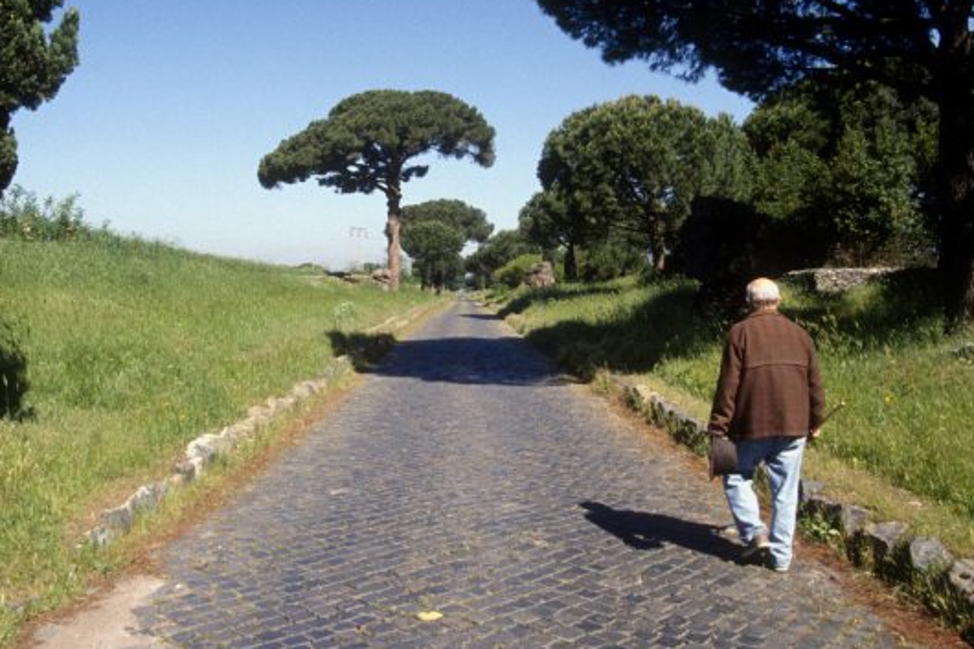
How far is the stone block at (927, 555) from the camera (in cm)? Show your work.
Edges: (906, 558), (953, 558)
True size ≈ 28.5 cm
Apparent size = 953 - 906 = 47 px
Focal length ≈ 780 px
Depth = focal length · true size / apparent size = 780 · 28.5 / 47 = 473.0 cm
